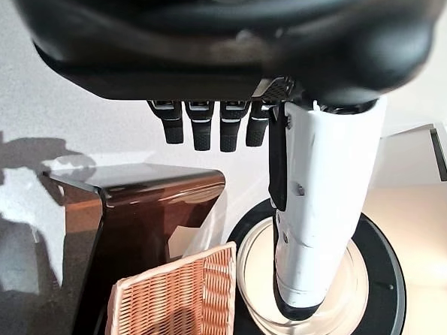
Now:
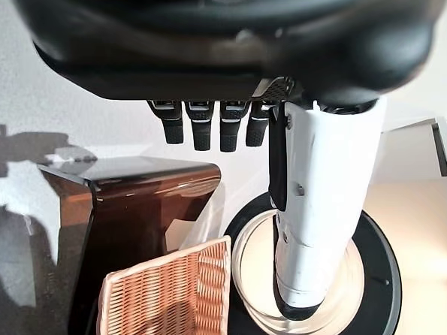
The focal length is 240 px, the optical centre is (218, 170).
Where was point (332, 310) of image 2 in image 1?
[337, 316]
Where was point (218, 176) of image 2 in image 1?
[223, 183]
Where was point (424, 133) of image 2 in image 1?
[422, 138]
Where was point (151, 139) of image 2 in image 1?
[154, 146]
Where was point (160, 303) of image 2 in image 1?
[167, 310]
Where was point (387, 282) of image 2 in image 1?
[391, 287]
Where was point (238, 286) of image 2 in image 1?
[243, 292]
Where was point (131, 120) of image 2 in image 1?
[134, 128]
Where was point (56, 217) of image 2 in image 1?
[62, 224]
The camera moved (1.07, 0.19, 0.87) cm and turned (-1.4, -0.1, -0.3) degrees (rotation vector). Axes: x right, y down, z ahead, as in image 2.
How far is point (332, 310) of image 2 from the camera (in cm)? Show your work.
In image 1: (337, 316)
Lens distortion: small
With the camera's turn undone = (337, 316) rotated by (1.4, 0.1, 0.3) degrees = (335, 309)
Parallax in x = 335 - 332 = 3 px, too small to triangulate
Depth ~ 46.2 cm
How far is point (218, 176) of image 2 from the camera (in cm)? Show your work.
In image 1: (223, 183)
Lens distortion: small
With the camera's turn undone = (223, 183) rotated by (1.4, 0.1, 0.3) degrees = (223, 177)
Parallax in x = 223 - 218 = 5 px, too small to triangulate
Depth ~ 54.6 cm
